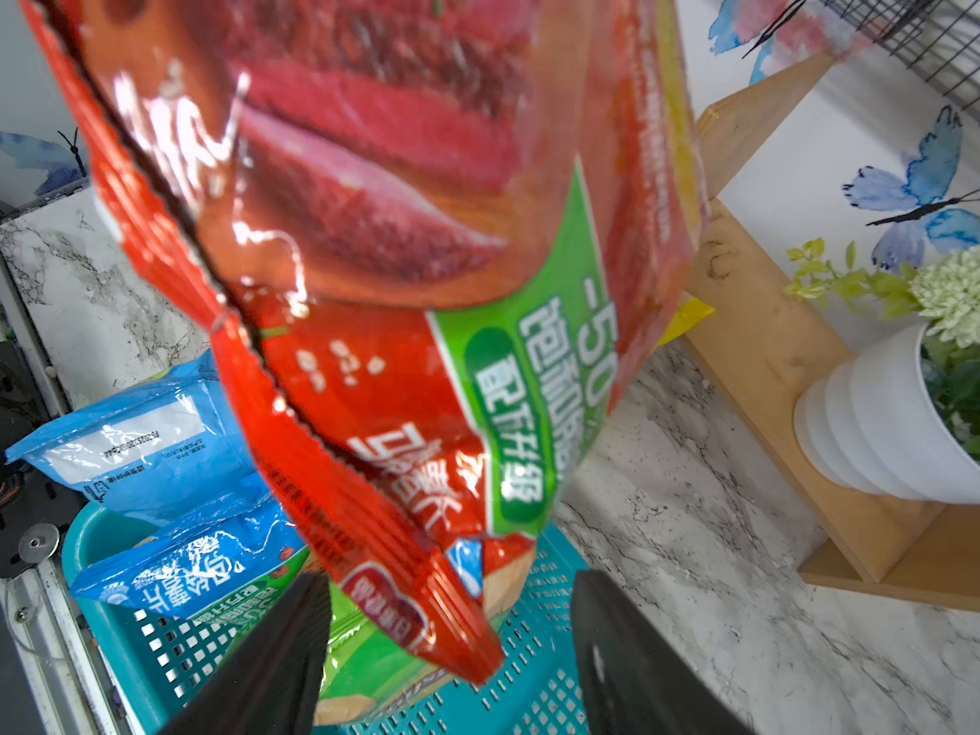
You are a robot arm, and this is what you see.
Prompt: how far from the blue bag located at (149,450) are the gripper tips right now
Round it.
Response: 0.19 m in a straight line.

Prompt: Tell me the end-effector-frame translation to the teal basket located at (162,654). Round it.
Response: You'd move 0.18 m to the left, 0.19 m down and 0.10 m forward.

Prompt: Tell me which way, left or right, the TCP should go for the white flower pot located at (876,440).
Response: Going by the photo, right.

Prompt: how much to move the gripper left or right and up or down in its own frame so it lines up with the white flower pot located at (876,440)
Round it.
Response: To center the white flower pot located at (876,440) on the tool axis, the gripper moves 0.32 m to the right and 0.09 m down.

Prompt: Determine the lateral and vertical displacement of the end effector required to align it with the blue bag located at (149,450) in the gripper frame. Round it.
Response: Aligning the claw with the blue bag located at (149,450) in the gripper frame takes 0.15 m to the left and 0.04 m down.

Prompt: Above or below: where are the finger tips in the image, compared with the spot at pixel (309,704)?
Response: The finger tips appear above the spot at pixel (309,704) in the image.

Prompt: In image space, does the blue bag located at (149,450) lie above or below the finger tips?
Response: In the image, the blue bag located at (149,450) is above the finger tips.

